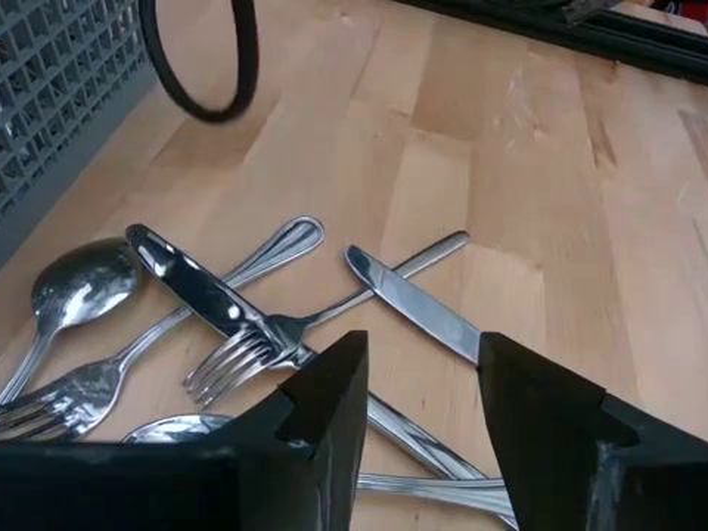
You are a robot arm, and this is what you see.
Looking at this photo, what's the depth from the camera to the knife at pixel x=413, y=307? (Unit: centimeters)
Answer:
23.8 cm.
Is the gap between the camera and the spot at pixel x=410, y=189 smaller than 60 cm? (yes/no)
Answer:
Yes.
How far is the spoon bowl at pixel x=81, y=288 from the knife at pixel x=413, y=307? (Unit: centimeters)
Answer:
15.1 cm.
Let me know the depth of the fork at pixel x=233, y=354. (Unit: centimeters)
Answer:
20.4 cm.
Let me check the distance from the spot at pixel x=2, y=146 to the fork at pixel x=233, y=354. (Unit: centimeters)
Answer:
13.2 cm.
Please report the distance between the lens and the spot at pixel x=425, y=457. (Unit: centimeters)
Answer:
19.0 cm.
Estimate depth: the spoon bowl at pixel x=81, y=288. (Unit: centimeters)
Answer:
21.0 cm.
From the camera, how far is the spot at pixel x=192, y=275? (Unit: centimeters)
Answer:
22.3 cm.
